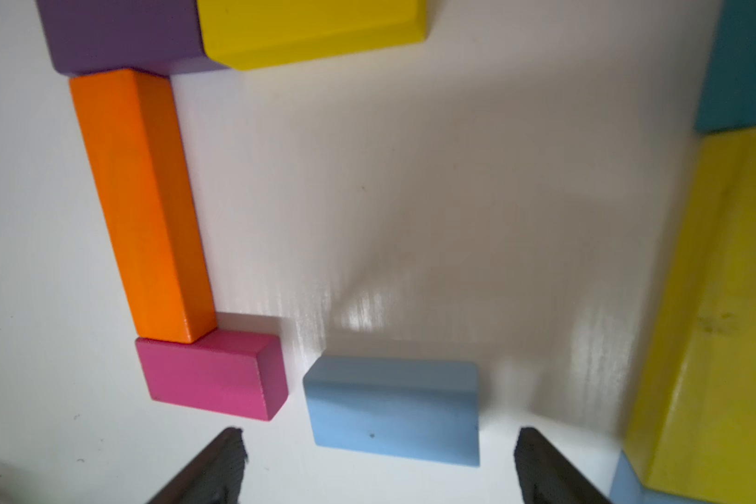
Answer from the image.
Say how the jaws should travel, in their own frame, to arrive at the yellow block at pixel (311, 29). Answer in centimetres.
1.7 centimetres left; 10.5 centimetres up; 3.6 centimetres forward
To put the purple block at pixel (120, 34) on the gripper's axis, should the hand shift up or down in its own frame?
up
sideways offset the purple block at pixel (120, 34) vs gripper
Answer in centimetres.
8.0 centimetres left
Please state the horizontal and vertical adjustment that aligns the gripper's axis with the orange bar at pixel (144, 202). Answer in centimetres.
8.2 centimetres left; 6.0 centimetres up
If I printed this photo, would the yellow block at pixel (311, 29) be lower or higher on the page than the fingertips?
higher
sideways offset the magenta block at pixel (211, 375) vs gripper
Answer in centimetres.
6.6 centimetres left
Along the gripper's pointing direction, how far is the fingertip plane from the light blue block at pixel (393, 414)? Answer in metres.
0.011 metres
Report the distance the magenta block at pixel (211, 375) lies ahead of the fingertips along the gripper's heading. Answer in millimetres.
32 millimetres
